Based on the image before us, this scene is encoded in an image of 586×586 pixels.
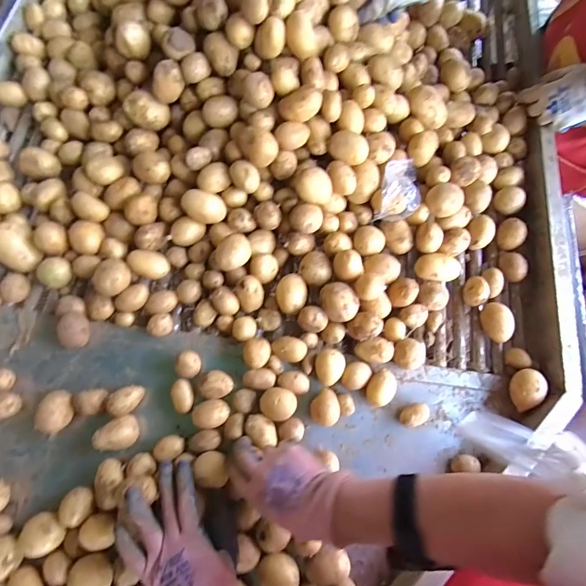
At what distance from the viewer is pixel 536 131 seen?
660 millimetres

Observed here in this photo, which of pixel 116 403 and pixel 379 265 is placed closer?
pixel 116 403

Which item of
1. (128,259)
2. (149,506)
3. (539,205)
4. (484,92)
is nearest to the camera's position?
(149,506)

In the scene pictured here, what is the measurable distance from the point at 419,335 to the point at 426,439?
0.149m

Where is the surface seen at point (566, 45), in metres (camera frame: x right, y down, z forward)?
(0.471, -0.427, 0.644)

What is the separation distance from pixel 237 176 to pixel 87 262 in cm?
25.8

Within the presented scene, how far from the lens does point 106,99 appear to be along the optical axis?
24.32 inches

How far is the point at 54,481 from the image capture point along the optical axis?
487mm

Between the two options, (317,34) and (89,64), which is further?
(89,64)

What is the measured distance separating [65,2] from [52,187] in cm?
42.3

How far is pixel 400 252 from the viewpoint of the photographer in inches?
23.49

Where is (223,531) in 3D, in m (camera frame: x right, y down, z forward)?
(-0.081, 0.280, 0.439)

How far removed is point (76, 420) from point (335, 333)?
1.212ft

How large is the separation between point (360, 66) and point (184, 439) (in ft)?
2.004

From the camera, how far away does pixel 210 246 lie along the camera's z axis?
568 millimetres

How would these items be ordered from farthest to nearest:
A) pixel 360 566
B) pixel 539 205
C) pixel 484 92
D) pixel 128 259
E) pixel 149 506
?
pixel 484 92, pixel 539 205, pixel 128 259, pixel 360 566, pixel 149 506

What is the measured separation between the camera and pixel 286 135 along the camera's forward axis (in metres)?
0.550

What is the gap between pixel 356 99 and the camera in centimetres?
57.4

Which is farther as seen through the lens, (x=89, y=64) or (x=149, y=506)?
(x=89, y=64)

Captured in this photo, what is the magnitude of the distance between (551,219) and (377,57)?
0.373 metres

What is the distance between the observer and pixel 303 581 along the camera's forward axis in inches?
17.51

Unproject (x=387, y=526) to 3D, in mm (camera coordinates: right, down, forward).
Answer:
(86, 214, 342)

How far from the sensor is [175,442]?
48.9cm
